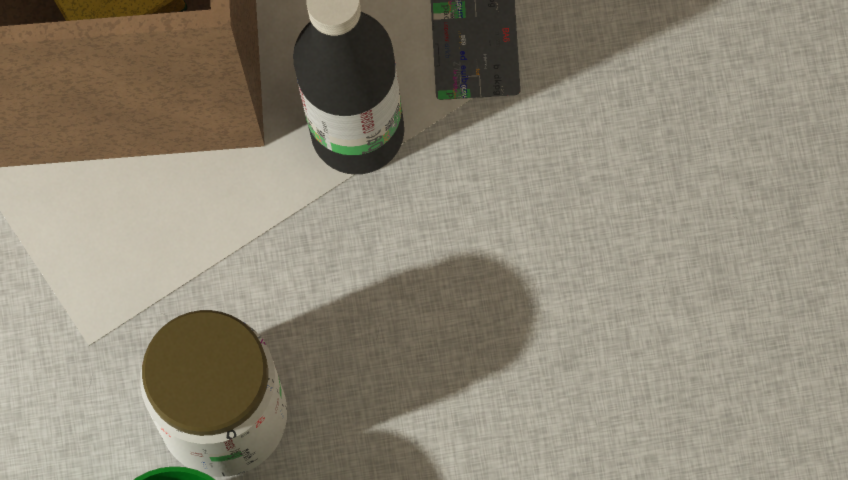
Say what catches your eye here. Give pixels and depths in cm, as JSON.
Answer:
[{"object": "jar", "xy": [213, 393], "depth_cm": 190.8}]

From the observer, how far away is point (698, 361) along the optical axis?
202.1 cm

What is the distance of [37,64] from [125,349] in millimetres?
224

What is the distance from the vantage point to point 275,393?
194.0 cm

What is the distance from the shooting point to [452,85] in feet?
6.813

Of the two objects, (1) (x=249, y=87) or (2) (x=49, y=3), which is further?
(2) (x=49, y=3)

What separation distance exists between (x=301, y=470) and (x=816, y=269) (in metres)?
0.345

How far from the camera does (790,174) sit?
2.053 m

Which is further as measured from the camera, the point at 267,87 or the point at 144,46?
the point at 267,87

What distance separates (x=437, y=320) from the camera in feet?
6.677

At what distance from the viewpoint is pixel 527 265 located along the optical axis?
2043mm

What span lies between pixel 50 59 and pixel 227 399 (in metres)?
0.223

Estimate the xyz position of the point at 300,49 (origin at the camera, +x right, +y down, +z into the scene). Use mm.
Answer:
(-73, -113, 1925)

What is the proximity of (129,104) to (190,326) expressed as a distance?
0.494 feet

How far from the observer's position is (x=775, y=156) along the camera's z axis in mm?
2057

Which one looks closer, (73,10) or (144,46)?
(144,46)

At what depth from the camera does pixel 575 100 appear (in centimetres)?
207.3

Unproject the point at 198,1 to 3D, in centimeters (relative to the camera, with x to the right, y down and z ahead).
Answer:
(-14.5, -15.4, 209.8)
